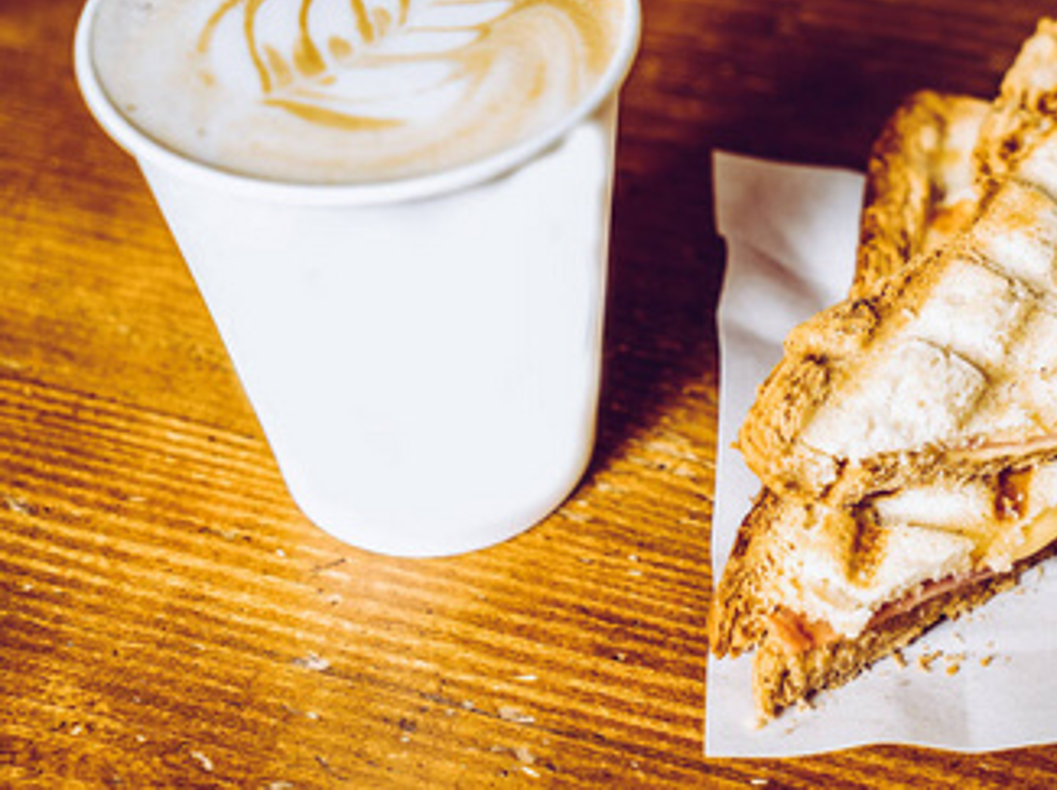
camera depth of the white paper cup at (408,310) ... 32.8 cm
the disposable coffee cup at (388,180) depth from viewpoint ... 31.0 cm
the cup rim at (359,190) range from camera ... 30.3 cm
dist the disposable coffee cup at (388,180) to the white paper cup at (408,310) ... 2.7 cm
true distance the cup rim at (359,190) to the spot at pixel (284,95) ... 2.8 cm
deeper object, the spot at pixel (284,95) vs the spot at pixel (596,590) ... The spot at pixel (596,590)
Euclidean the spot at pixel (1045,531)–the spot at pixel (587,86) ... 11.9 cm
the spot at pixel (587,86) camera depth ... 32.9 cm
